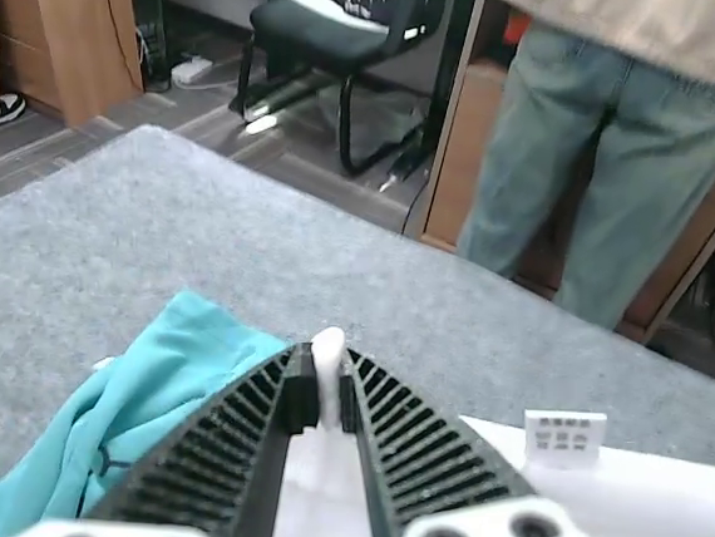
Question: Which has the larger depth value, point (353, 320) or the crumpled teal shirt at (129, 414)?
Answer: Point (353, 320) is deeper.

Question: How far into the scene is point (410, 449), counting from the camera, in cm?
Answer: Looks like 9.2 centimetres.

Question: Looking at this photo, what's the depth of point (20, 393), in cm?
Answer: Somewhere near 31.7 centimetres.

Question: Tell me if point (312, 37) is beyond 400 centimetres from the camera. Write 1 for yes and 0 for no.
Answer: 0

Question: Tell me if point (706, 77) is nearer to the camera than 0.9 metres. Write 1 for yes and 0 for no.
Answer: 1

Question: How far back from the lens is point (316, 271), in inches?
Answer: It's about 16.6 inches away.

